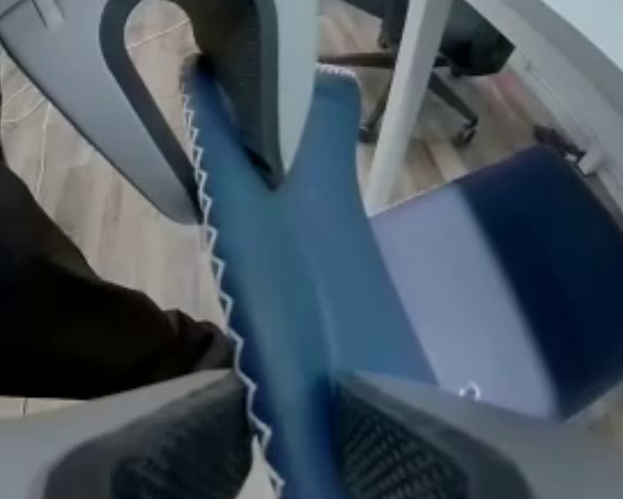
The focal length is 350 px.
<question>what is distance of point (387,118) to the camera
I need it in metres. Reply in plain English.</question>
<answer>0.713 m.</answer>
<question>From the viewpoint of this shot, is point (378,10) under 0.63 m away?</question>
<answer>Nope.</answer>
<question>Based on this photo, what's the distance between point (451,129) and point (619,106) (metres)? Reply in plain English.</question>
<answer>They're about 1.070 m apart.</answer>
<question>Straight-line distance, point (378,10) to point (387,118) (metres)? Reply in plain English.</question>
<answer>I'd say 0.403 m.</answer>
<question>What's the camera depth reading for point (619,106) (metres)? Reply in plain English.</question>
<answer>Looks like 0.208 m.</answer>
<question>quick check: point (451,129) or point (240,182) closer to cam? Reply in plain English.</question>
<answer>That's point (240,182).</answer>
